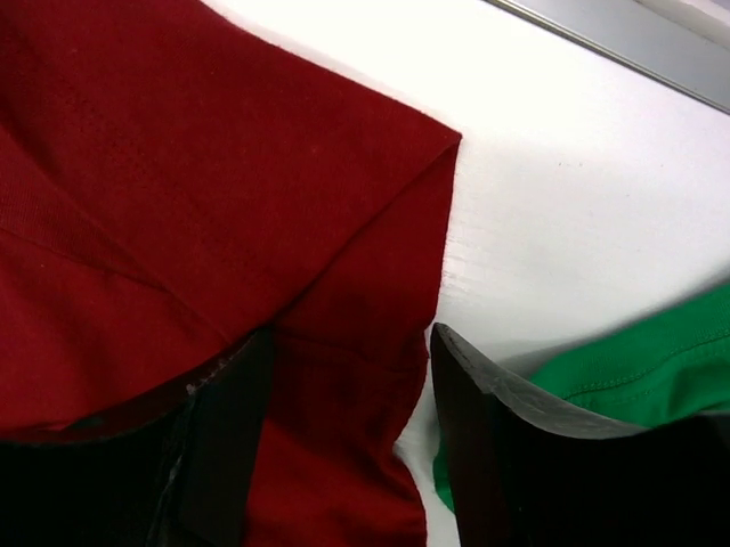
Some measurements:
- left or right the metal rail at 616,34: Right
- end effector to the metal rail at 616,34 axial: 0.080 m
